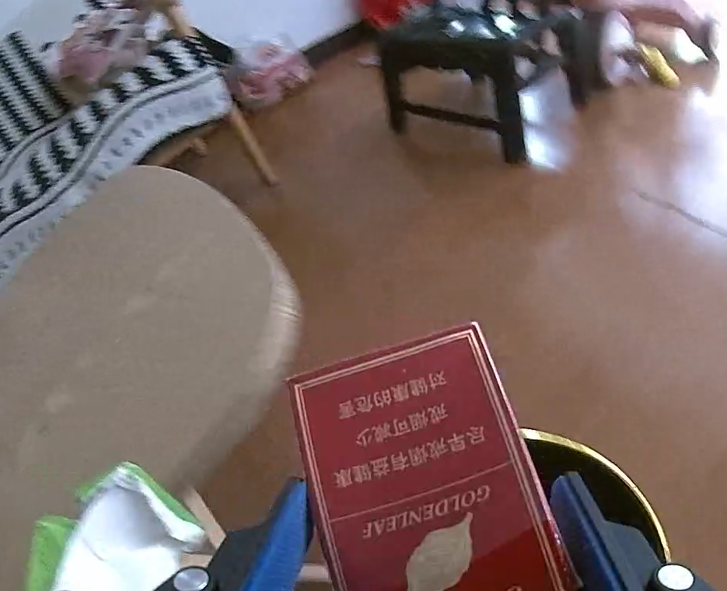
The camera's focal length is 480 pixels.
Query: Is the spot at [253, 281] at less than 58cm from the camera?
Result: Yes.
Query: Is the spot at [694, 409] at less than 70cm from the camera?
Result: Yes.
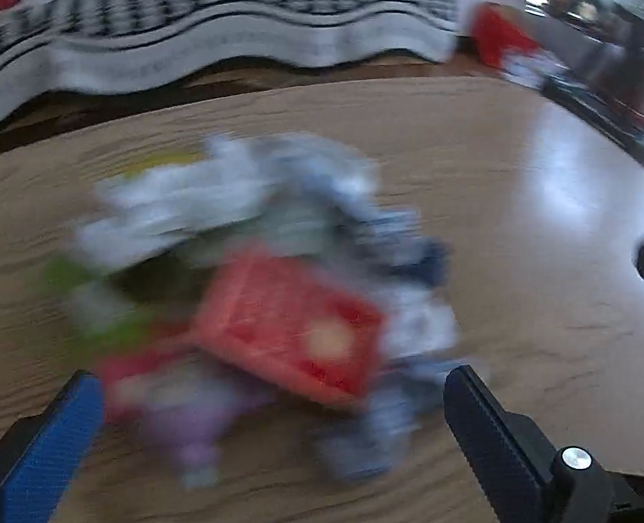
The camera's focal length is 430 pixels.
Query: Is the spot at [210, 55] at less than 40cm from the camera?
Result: No.
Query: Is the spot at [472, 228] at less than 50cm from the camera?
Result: Yes.
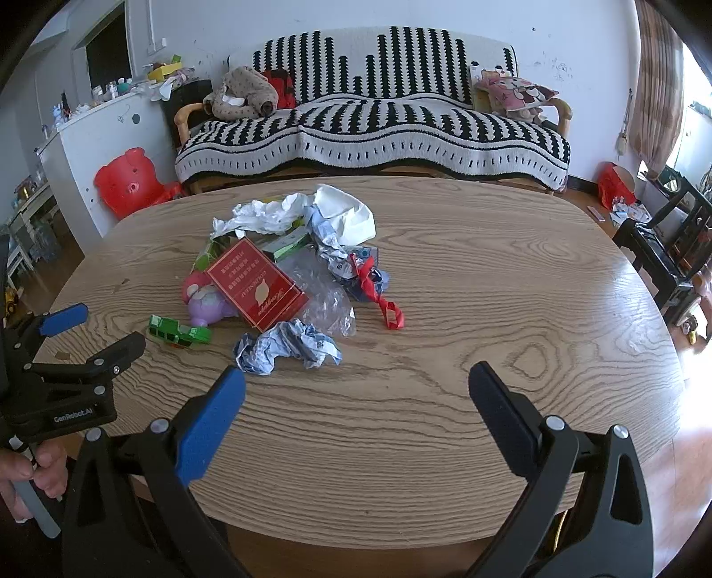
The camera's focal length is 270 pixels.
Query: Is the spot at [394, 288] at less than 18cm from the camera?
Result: No.
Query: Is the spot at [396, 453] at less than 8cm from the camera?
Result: No.
